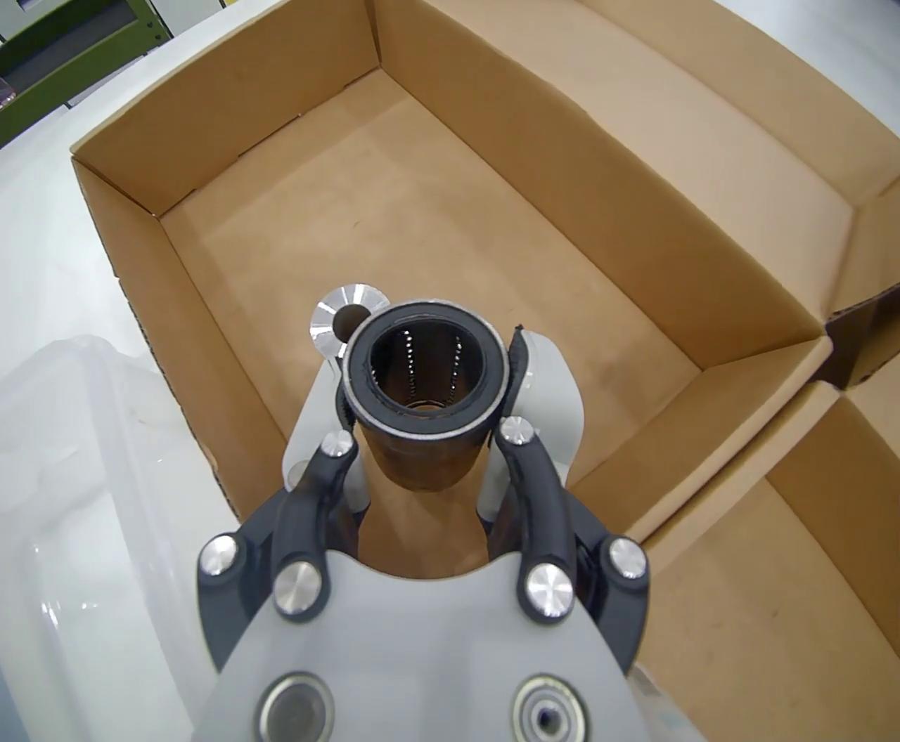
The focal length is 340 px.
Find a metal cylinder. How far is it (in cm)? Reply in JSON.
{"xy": [429, 436], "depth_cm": 9.2}
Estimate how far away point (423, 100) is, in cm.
22.5
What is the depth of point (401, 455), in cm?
10.2
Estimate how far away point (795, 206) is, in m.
0.145
